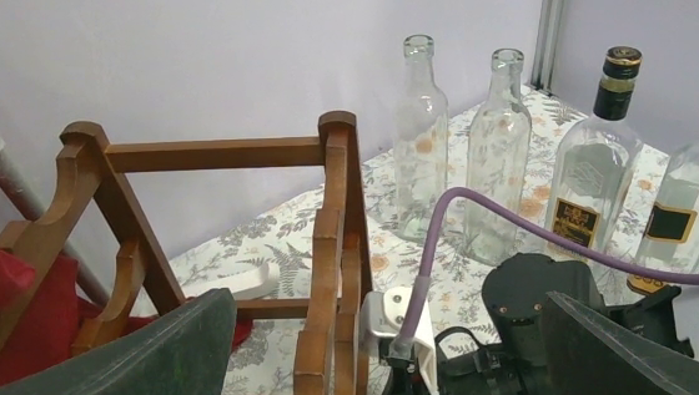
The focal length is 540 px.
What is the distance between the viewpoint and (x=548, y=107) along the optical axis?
0.893 m

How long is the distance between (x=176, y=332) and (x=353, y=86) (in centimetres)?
67.2

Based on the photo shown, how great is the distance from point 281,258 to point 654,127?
2.063 feet

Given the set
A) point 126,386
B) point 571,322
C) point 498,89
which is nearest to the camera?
point 126,386

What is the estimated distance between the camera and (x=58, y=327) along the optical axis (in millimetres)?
409

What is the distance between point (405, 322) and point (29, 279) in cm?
20.9

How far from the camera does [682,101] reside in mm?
782

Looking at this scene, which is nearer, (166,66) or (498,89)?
(498,89)

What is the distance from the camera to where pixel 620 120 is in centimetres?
46.6

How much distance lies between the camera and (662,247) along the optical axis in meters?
0.485

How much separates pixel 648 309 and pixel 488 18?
61.6 centimetres

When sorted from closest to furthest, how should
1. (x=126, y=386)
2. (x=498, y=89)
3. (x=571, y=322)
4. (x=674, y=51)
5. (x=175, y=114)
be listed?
(x=126, y=386)
(x=571, y=322)
(x=498, y=89)
(x=175, y=114)
(x=674, y=51)

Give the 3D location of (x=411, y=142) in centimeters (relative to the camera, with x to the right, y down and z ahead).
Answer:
(6.9, -6.0, 59.4)

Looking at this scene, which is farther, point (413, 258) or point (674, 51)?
point (674, 51)

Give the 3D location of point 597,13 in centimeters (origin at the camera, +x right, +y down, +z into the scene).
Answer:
(39.6, -29.5, 84.3)

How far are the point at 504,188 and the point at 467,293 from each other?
0.132m

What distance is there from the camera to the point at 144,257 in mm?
520

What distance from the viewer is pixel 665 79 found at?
0.789 metres

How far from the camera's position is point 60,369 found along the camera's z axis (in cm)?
9.3

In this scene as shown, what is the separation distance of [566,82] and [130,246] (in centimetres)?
78.0

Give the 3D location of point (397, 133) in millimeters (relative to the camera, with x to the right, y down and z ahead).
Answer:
(54, -70, 599)

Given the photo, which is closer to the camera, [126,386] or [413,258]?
[126,386]

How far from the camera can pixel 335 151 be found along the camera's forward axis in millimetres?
408
